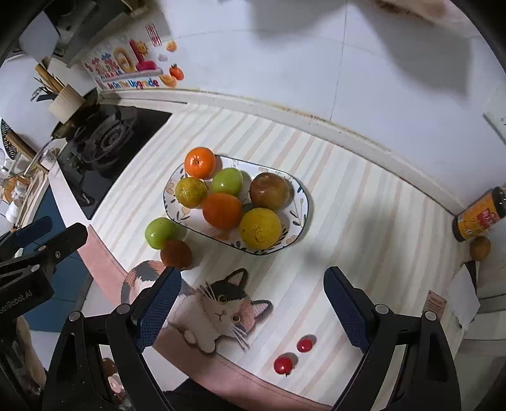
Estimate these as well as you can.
Operator: Poking the green apple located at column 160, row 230 so it drifts away from the yellowish fruit located at column 261, row 224: left or right side, as the camera sees it?
Robot: right
Operator: Suppose the camera were aimed squarely at the green apple. Which way, right or left, should it pan to center the yellowish fruit located at column 261, row 224?
Robot: right
